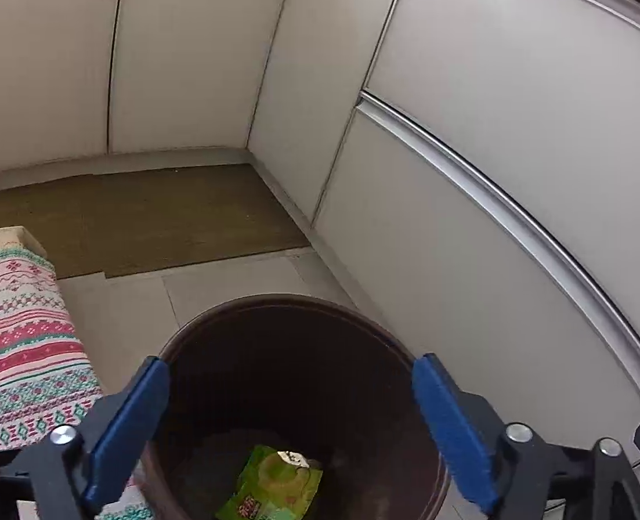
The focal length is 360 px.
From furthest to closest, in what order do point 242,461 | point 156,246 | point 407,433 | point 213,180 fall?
point 213,180 → point 156,246 → point 242,461 → point 407,433

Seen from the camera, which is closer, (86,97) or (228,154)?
(86,97)

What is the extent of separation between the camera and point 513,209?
40.4 cm

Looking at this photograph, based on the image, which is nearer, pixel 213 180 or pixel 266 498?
pixel 266 498

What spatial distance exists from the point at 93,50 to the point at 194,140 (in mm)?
382

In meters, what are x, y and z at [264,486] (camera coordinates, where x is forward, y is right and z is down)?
(0.388, -0.065, 0.289)

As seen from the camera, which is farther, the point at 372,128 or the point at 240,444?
the point at 372,128

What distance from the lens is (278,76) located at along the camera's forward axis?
79.8 centimetres

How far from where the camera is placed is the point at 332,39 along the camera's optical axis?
0.618m

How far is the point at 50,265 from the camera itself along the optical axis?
33.7 cm

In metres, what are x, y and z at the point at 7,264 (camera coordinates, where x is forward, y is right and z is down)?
(0.273, -0.331, 0.003)

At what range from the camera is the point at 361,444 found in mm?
378

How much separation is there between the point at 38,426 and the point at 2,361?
7.5 centimetres

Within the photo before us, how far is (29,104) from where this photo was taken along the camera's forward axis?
21.61 inches

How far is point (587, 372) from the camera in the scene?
1.094 ft

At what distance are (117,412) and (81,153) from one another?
35.45 inches

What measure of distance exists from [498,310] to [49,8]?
989mm

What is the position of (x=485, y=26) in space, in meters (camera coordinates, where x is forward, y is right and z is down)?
(0.370, 0.231, -0.314)

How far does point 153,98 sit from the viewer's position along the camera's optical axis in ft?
2.423

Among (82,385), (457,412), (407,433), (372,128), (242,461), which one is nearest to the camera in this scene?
(457,412)

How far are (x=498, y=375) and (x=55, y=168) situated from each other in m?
1.045

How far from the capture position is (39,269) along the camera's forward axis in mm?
307

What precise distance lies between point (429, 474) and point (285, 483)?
0.225 m
